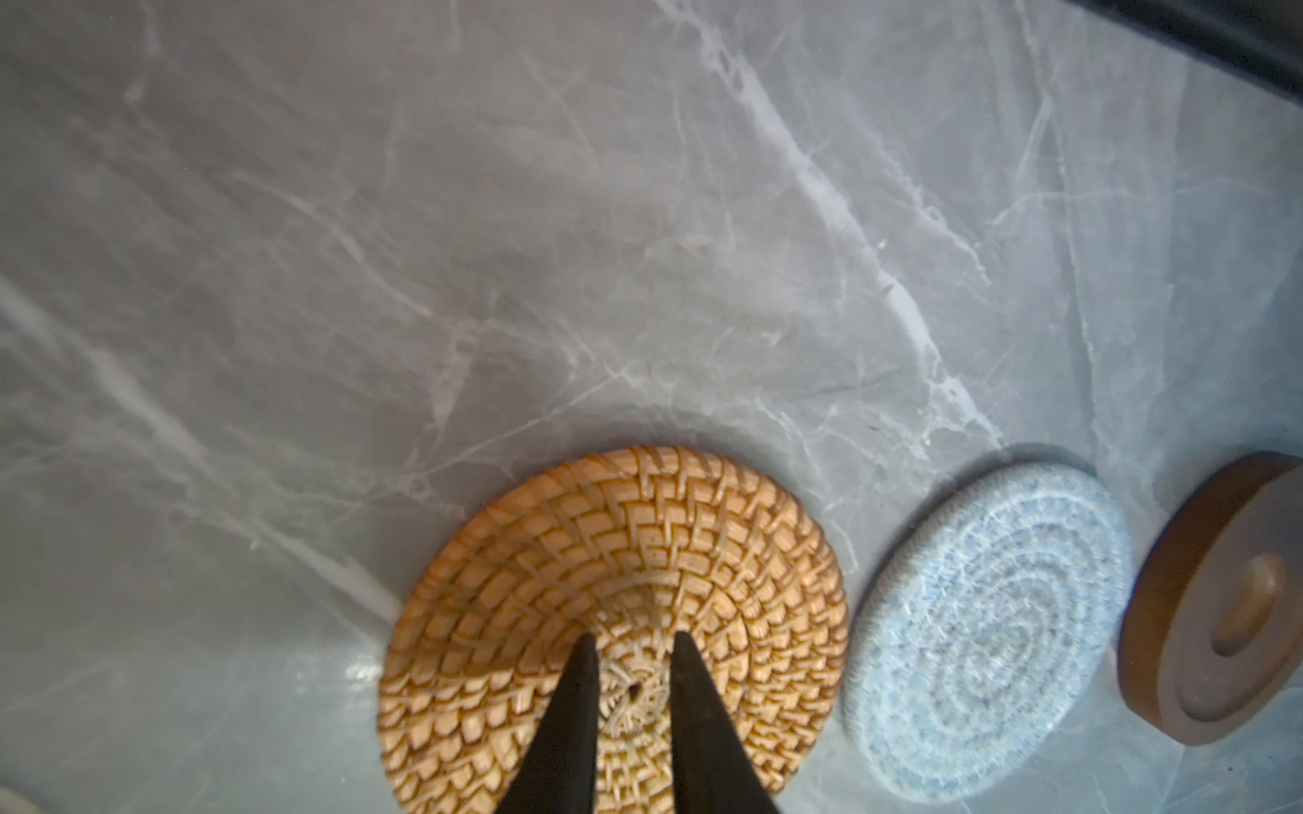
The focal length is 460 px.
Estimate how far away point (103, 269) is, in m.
0.069
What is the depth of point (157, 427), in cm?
7.5
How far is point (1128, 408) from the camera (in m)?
0.142
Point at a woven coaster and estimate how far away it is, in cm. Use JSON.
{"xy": [635, 536], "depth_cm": 9.5}
